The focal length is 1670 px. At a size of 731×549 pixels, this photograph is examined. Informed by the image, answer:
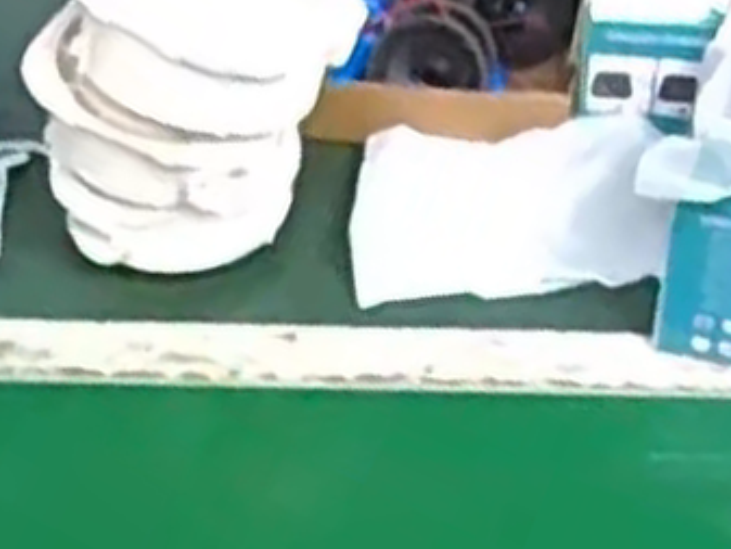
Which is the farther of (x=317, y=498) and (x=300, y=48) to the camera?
(x=317, y=498)

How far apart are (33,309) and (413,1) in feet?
1.013

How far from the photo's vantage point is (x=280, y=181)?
93.3cm

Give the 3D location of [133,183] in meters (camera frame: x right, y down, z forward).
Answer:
(-0.124, -0.049, 0.892)

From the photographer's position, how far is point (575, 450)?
3.171 feet

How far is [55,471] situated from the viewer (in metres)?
1.001

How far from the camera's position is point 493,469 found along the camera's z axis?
0.971m

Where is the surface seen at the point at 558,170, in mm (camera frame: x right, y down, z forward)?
(111, -60, 963)

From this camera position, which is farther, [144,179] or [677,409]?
[677,409]

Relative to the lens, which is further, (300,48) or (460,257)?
(460,257)

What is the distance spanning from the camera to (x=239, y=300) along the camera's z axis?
0.943m

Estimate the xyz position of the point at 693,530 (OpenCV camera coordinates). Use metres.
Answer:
(0.182, 0.142, 0.933)

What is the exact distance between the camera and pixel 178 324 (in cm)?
93.3

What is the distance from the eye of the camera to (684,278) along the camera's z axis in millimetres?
869

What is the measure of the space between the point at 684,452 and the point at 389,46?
30.7 cm

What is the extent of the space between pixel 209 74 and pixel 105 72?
0.065 metres

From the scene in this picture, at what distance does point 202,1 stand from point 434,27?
231 millimetres

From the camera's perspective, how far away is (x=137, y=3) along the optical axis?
2.725 feet

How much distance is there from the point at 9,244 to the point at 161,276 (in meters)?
0.104

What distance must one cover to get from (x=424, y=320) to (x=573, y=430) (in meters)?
0.116

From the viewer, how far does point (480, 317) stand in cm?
92.6
